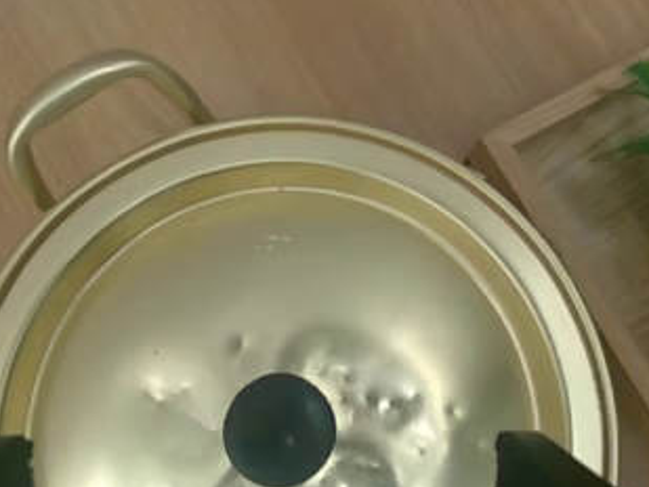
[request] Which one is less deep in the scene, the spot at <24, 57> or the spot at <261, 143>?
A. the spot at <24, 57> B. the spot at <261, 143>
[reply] B.
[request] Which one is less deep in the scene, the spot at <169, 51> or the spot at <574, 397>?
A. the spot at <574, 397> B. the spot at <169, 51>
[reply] A.
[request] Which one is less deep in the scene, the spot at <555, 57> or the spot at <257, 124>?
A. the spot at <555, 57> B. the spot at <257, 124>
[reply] B.
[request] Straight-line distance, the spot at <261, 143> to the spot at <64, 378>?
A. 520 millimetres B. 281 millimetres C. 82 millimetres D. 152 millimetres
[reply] C.
